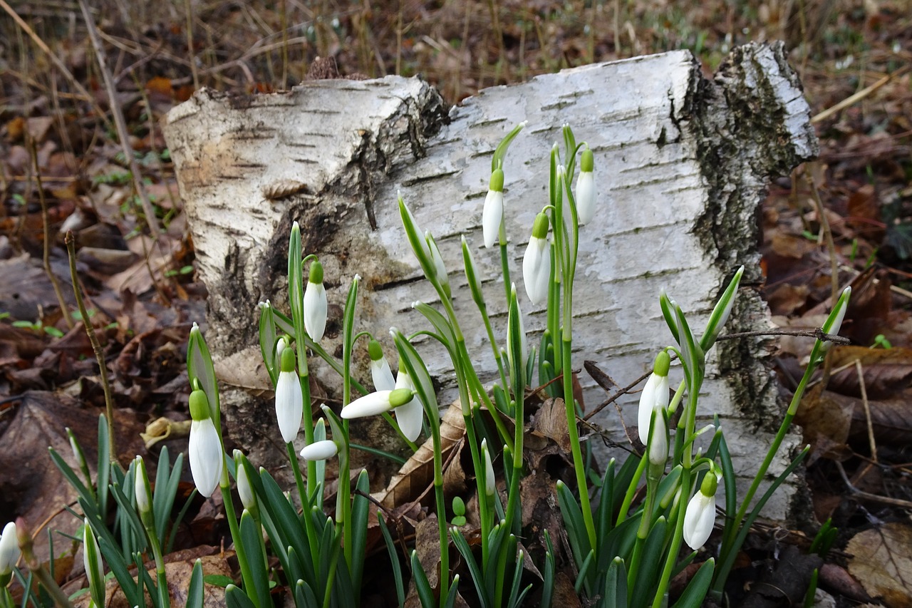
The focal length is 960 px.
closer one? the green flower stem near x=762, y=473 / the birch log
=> green flower stem
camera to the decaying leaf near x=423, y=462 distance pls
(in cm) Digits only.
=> 34.0
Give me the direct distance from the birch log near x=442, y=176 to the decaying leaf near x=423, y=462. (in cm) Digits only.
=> 11.1
